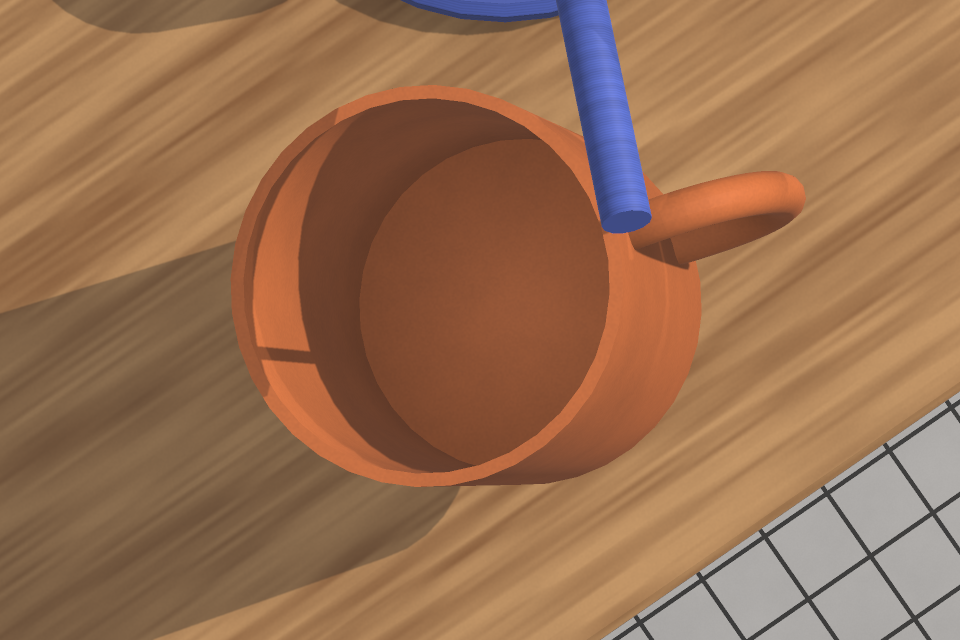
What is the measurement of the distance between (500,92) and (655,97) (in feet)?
0.135

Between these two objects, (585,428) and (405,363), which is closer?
(585,428)

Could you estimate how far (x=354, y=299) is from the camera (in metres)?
0.982

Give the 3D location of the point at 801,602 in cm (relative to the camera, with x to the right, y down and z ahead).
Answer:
(16.1, 14.1, 196.1)

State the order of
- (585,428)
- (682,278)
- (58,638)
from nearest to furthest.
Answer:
1. (585,428)
2. (682,278)
3. (58,638)

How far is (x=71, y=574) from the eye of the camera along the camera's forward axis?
1.031m

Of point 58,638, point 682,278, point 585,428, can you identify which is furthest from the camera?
point 58,638

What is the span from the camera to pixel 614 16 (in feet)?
3.422

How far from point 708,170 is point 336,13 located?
107 millimetres

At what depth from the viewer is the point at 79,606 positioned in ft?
3.381

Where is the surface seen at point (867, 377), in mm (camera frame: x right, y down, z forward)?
(102, 15, 1033)

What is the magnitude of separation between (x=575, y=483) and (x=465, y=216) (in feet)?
0.293

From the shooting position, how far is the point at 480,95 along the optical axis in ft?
2.855

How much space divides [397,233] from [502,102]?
0.122 metres

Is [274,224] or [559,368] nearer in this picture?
[274,224]

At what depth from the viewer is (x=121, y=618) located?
1030 mm

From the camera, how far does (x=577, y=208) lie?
38.44 inches

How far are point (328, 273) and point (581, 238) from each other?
67mm

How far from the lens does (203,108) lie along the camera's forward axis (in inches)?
41.05

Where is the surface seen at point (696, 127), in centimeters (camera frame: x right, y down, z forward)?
(5.7, -5.1, 104.0)

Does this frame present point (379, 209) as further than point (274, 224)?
Yes

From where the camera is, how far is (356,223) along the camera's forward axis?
3.162 ft

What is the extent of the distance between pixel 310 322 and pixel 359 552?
0.366 ft
